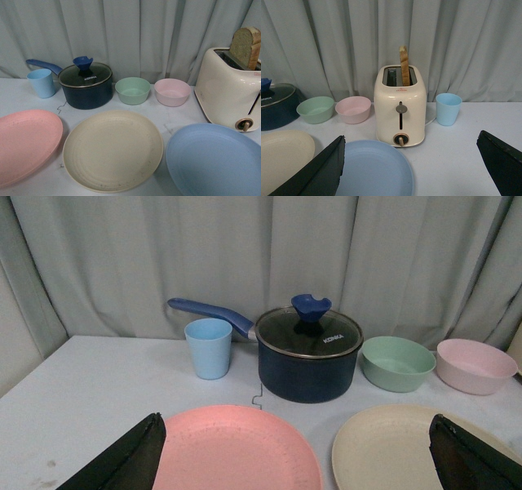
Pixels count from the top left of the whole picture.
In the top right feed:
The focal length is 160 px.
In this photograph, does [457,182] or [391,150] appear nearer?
[457,182]

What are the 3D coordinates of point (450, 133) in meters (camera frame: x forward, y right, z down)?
(0.481, 0.173, 0.099)

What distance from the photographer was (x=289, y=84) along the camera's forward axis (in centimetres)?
58.5

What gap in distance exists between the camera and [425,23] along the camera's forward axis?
1.475 ft

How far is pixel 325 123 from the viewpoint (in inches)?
21.01

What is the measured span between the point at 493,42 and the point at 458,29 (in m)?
0.13

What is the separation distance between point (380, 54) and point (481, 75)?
35.3 centimetres

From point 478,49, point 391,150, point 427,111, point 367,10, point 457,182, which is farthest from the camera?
point 427,111

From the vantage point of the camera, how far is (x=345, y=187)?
1.121 feet

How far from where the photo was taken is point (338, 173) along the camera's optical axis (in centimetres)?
8.9

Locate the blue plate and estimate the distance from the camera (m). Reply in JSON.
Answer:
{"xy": [373, 169], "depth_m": 0.376}

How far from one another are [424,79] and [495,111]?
10.99 inches

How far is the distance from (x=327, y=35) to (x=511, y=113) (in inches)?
26.12

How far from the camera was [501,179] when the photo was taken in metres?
0.08

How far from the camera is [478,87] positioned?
576 millimetres

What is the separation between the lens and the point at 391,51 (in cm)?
51.2

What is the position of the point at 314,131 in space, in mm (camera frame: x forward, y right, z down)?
(504, -241, 96)

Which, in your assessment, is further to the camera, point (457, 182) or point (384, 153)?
point (384, 153)
